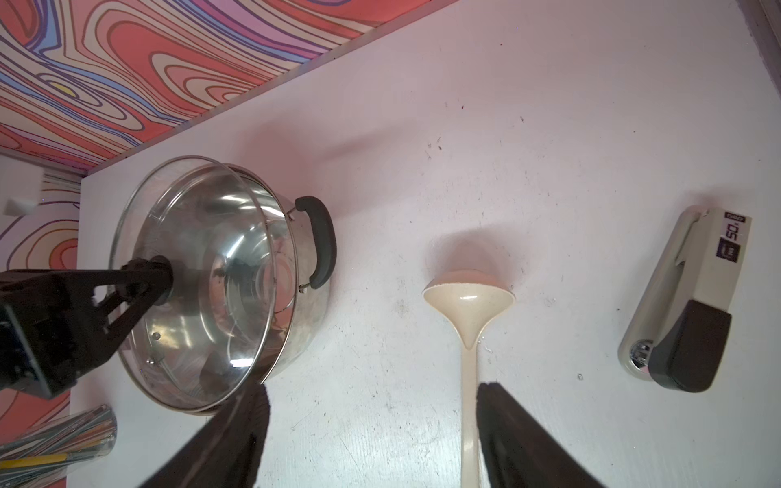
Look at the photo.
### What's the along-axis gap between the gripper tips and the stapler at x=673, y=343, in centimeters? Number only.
9.8

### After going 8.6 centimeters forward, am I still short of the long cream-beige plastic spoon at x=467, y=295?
yep

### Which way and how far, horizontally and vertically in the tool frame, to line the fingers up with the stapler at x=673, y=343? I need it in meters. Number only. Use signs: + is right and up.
0.231, -0.073

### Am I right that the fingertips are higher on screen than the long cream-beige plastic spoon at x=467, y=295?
nope

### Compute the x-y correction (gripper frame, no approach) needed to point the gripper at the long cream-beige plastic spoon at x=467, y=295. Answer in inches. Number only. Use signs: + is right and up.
3.8, -3.5

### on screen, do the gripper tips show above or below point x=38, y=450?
above

